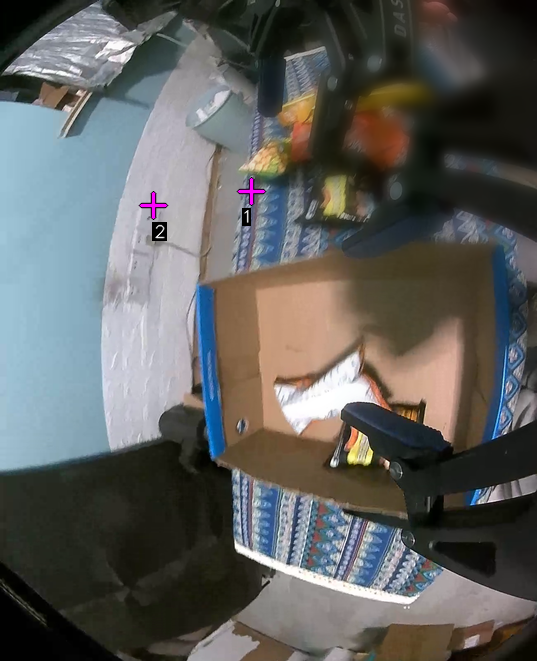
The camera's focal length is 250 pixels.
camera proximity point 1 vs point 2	Point 1.
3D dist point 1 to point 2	0.588 m.
